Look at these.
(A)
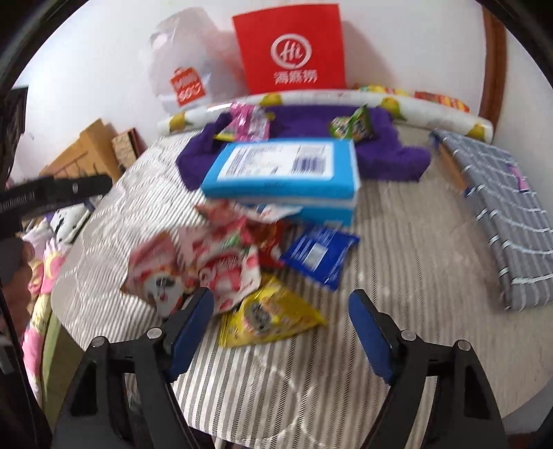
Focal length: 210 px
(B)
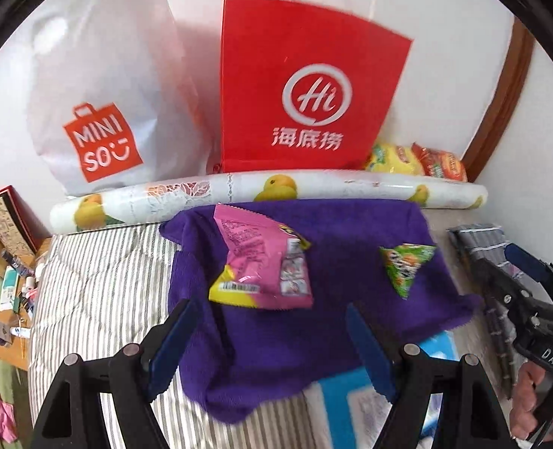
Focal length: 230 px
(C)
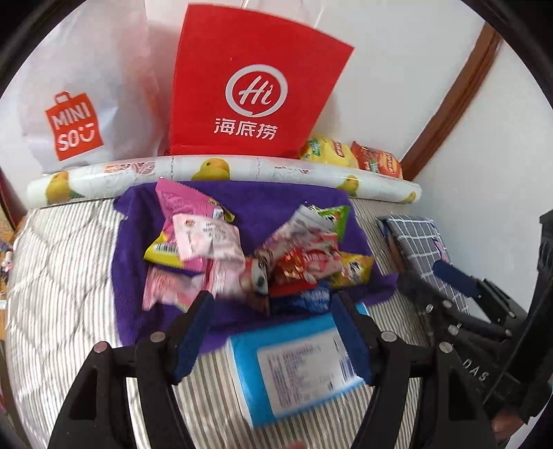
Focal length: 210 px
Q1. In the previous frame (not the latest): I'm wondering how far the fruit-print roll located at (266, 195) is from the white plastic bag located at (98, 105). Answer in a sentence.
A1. distance from the white plastic bag located at (98, 105) to the fruit-print roll located at (266, 195) is roughly 22.3 cm

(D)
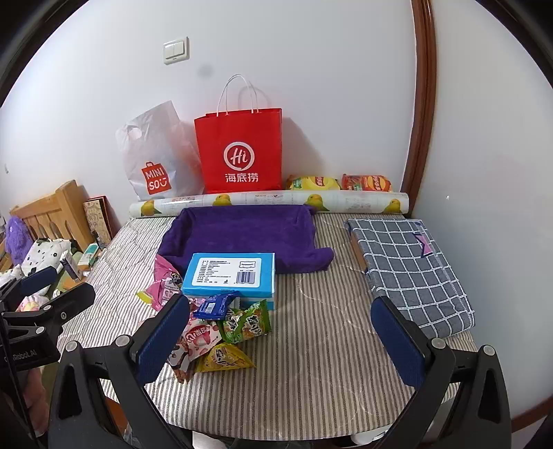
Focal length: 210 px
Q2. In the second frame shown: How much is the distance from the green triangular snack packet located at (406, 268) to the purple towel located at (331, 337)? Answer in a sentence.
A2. The actual distance between the green triangular snack packet located at (406, 268) and the purple towel located at (331, 337) is close to 12.3 cm.

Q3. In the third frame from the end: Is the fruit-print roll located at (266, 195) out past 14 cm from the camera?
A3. Yes.

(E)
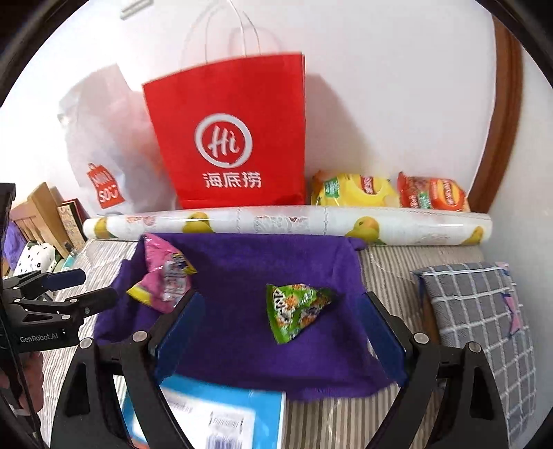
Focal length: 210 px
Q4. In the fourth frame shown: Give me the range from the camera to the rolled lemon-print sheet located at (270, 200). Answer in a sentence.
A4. The image puts the rolled lemon-print sheet located at (270, 200) at a depth of 55.7 cm.

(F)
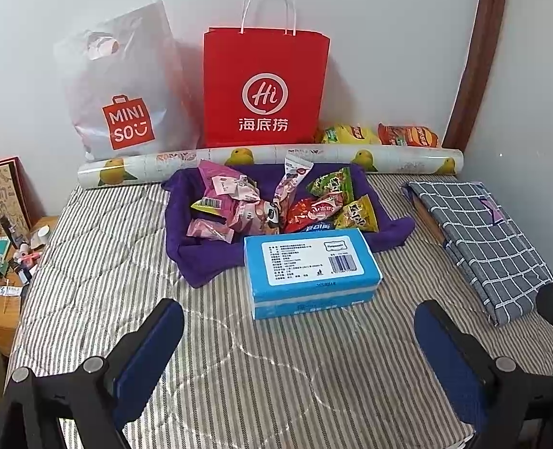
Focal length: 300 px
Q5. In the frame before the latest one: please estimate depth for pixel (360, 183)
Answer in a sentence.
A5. From where the picture was taken, pixel (360, 183) is about 35.8 cm away.

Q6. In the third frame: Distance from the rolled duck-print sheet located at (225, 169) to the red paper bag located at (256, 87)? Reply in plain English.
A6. Straight-line distance, the red paper bag located at (256, 87) to the rolled duck-print sheet located at (225, 169): 12.5 cm.

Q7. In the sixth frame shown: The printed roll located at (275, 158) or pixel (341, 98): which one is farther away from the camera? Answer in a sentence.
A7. Ranking the printed roll located at (275, 158) and pixel (341, 98) by depth, the farther comes out as pixel (341, 98).

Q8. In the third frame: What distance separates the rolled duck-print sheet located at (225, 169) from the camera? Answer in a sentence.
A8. The rolled duck-print sheet located at (225, 169) sits 27.5 cm from the camera.

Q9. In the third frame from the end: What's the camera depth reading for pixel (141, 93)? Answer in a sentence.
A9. Pixel (141, 93) appears at a camera distance of 47.7 cm.

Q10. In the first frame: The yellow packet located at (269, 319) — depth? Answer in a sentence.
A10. The camera is separated from the yellow packet located at (269, 319) by 14.0 cm.

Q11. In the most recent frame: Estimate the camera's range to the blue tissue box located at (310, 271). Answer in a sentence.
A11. The blue tissue box located at (310, 271) has a depth from the camera of 33.3 cm.

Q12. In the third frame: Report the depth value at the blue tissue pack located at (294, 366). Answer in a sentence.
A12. The blue tissue pack located at (294, 366) appears at a camera distance of 16.2 cm.

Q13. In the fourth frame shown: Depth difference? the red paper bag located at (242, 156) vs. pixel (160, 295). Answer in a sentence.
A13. From the viewpoint, the red paper bag located at (242, 156) is farther than pixel (160, 295) by approximately 21.0 cm.

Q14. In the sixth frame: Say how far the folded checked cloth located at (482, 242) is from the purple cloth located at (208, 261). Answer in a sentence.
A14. The 3D distance between the folded checked cloth located at (482, 242) and the purple cloth located at (208, 261) comes to 46.4 cm.

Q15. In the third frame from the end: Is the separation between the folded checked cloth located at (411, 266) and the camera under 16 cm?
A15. No.

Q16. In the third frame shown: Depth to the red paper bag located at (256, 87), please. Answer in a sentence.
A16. Looking through the camera, the red paper bag located at (256, 87) is about 22.7 cm away.

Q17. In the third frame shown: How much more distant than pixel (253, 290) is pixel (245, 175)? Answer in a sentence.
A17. Along the viewing axis, pixel (245, 175) lies beyond pixel (253, 290) by 8.4 cm.

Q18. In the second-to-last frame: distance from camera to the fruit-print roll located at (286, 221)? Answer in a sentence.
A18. Along the camera's viewing axis, the fruit-print roll located at (286, 221) is 29.4 cm out.

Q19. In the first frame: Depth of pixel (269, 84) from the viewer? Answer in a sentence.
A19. Judging by eye, pixel (269, 84) is 40.3 cm from the camera.

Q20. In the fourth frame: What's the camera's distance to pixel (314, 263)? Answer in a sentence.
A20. Relative to the camera, pixel (314, 263) sits at a depth of 40.0 cm.

